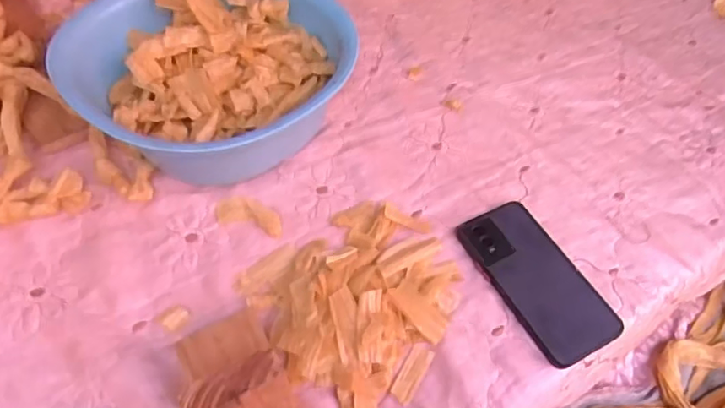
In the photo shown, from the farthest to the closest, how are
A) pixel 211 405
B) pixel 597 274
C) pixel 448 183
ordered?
pixel 448 183
pixel 597 274
pixel 211 405

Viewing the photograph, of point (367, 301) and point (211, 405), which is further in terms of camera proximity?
point (367, 301)

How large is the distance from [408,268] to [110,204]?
0.974 feet

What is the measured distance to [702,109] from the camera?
26.78 inches

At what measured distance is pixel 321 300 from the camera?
0.500 m

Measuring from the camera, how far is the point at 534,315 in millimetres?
511

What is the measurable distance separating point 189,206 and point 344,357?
0.749ft

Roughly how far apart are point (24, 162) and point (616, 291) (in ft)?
1.880

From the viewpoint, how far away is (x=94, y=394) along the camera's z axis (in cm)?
48.4

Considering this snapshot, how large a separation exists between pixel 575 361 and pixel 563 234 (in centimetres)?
13.1

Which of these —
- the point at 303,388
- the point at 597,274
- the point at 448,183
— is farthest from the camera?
the point at 448,183

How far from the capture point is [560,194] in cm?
59.9

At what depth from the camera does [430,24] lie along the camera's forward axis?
76.6 centimetres

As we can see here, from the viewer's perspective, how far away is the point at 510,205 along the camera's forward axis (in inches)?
23.08

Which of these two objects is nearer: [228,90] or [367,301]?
[367,301]

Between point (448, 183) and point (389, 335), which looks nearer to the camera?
point (389, 335)

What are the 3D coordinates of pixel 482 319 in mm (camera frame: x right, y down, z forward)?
(108, 104, 518)

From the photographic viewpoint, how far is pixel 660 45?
75.0 centimetres

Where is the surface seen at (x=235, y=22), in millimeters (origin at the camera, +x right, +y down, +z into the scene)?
(-134, -192, 641)

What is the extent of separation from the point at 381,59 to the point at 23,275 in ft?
1.446

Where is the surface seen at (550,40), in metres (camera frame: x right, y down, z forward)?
(0.245, -0.213, 0.750)

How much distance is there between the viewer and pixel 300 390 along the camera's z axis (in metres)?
0.484

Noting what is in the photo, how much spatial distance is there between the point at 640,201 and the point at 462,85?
24.1cm
